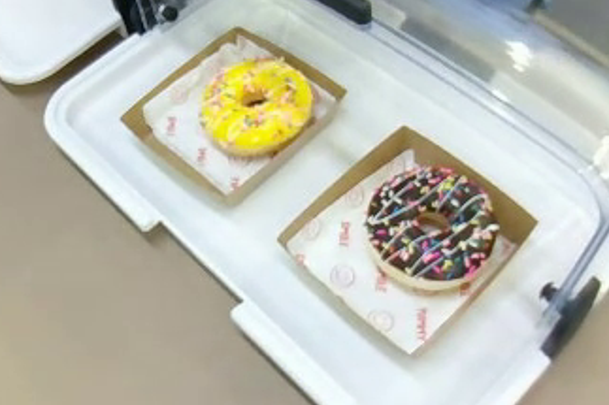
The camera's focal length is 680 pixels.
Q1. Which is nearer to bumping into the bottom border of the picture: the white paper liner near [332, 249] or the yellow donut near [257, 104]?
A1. The white paper liner.

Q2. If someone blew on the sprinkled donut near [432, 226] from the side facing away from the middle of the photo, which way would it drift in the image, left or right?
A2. Left.

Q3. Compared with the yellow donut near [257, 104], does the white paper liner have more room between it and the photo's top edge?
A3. Yes.

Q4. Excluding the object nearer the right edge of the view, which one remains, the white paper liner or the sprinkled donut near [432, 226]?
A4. The white paper liner.

